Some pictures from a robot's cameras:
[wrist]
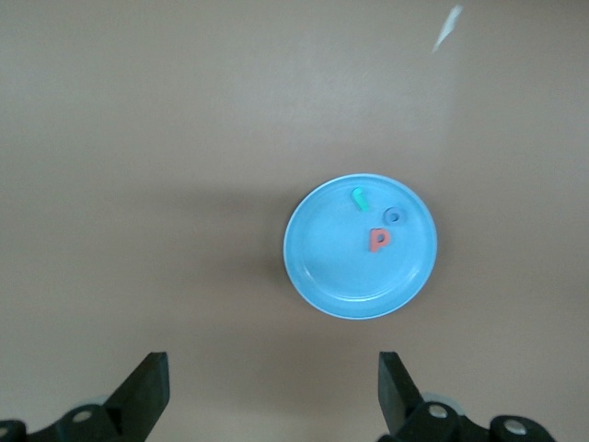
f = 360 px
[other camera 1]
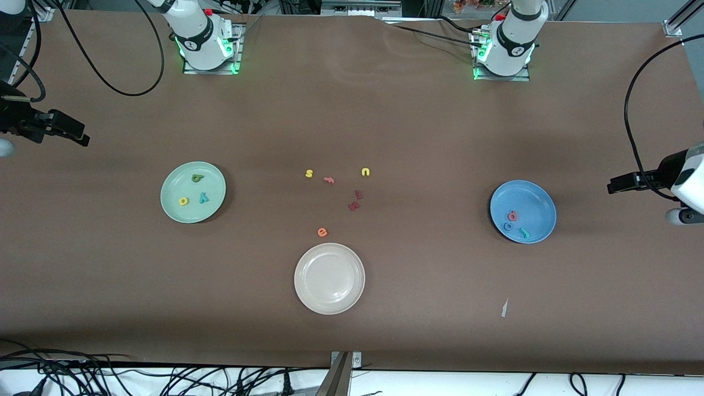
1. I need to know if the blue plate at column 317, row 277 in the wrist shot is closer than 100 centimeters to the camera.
yes
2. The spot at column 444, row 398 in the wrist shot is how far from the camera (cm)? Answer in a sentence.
That's 53.8 centimeters.
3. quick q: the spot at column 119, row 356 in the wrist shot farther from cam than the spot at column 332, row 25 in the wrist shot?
yes
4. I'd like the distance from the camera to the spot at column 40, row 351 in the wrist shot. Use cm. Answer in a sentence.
That's 53.6 centimeters.
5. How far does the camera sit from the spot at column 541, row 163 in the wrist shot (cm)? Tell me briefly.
46.0 centimeters.
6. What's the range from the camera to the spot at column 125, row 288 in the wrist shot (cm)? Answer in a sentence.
Its depth is about 51.1 centimeters.
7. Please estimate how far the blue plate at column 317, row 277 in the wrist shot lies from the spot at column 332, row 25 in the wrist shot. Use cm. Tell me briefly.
Estimated: 32.1 centimeters.
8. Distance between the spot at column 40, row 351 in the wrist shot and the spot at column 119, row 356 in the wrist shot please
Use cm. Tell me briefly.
Around 12.1 centimeters.
